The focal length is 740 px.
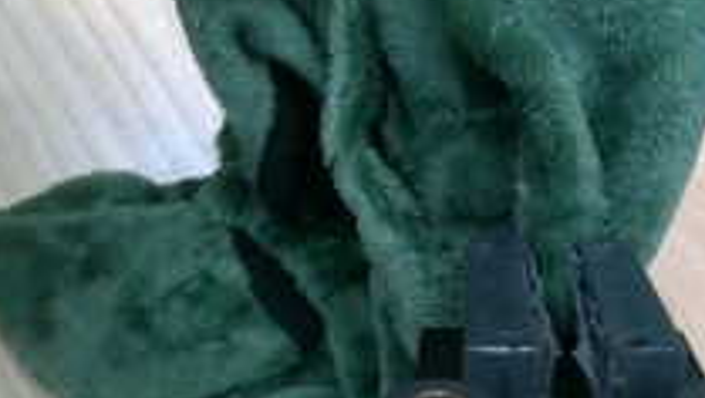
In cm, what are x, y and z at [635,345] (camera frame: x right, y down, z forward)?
(3.0, 1.5, 7.2)

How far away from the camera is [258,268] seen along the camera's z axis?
0.614 ft

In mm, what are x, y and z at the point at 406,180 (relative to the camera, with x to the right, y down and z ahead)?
(10, -3, 130)

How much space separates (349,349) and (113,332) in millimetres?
58

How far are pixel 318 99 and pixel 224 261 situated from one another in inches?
2.02

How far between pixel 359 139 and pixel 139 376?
91 millimetres

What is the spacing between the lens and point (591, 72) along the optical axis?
0.113 metres

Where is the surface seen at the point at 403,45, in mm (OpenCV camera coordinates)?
(10, -29, 141)

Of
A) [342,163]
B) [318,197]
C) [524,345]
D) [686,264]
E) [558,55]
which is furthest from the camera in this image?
[686,264]

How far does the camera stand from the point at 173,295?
188 mm

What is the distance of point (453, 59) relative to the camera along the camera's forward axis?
0.425 ft

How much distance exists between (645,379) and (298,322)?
0.120 metres

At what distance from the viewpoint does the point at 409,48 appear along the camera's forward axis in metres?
0.140

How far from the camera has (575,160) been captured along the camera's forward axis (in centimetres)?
9.8

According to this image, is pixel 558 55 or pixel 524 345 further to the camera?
pixel 558 55

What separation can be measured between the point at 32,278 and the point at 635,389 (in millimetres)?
163

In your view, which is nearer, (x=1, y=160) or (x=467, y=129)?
(x=467, y=129)

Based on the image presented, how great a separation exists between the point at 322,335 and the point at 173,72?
0.120 meters

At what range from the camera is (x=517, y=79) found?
3.92 inches

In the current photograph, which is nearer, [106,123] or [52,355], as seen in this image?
[52,355]

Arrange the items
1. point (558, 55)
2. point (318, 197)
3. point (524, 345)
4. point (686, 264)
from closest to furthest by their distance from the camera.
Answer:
point (524, 345), point (558, 55), point (318, 197), point (686, 264)

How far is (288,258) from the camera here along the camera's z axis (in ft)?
0.615

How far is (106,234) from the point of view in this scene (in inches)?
7.70
